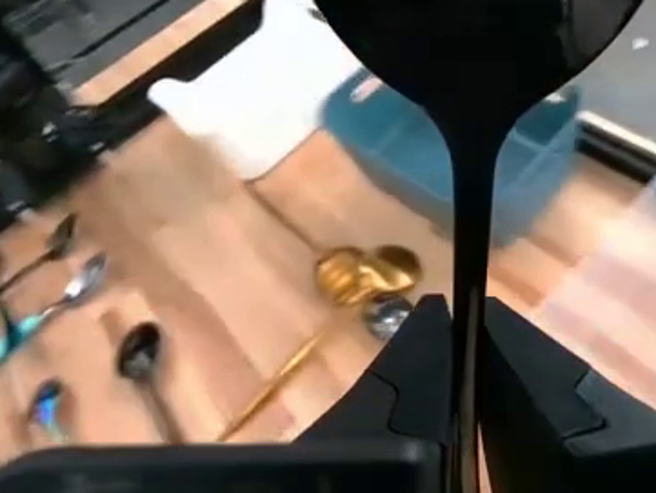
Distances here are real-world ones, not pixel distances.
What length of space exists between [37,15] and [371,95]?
10.881 ft

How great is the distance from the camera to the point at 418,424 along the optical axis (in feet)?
0.20

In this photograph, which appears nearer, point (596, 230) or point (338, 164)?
point (596, 230)

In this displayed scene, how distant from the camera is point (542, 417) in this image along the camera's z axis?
0.06 metres

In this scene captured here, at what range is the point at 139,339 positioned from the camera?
0.54m

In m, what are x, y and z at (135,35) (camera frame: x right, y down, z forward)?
(-0.867, -0.965, 2.777)

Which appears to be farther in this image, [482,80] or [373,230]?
[373,230]

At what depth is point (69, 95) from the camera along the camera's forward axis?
32.79 inches

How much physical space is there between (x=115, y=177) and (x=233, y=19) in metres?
0.27

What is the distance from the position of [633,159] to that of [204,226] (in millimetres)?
405

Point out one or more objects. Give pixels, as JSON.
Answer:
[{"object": "white bin", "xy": [264, 90]}]

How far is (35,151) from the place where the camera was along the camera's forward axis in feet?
2.31

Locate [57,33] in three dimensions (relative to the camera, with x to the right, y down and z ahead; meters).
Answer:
(-1.321, -1.053, 3.052)

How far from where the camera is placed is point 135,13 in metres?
2.90

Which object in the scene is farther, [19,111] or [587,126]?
[19,111]

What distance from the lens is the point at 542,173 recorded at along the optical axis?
0.41 metres

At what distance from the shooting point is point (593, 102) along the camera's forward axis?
1.59 meters

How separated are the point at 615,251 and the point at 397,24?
40.0 centimetres
